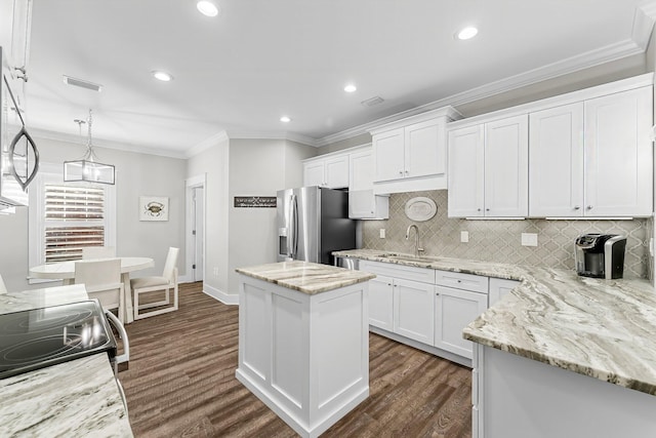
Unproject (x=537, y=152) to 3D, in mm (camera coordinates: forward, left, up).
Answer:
(2369, -1762, 560)

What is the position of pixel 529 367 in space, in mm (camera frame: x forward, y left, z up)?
(1011, -722, -533)

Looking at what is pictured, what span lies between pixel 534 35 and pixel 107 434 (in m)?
3.09

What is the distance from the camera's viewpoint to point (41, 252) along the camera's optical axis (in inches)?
172

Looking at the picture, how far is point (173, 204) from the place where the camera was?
5.71 meters

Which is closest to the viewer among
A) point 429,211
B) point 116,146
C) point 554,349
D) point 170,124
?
point 554,349

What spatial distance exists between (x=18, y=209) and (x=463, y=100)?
6.24 m

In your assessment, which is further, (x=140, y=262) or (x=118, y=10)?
(x=140, y=262)

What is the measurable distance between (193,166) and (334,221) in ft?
11.3

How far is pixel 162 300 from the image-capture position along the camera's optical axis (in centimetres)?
459

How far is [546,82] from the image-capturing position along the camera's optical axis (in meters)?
2.60

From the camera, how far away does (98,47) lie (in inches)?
89.4

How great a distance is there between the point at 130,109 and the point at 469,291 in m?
4.35

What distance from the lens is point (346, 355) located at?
6.39 feet

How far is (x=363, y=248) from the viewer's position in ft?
13.3

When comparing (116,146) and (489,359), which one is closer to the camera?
(489,359)

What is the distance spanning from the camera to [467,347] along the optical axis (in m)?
2.45

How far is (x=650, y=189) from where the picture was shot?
6.37 ft

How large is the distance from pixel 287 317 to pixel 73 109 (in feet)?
12.9

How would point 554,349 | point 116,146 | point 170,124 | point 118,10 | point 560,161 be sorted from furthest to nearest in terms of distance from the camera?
point 116,146, point 170,124, point 560,161, point 118,10, point 554,349

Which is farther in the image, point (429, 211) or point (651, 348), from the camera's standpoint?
point (429, 211)

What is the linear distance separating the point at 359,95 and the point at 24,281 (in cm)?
553

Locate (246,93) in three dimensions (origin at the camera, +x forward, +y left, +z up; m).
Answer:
(3.13, 0.91, 1.39)
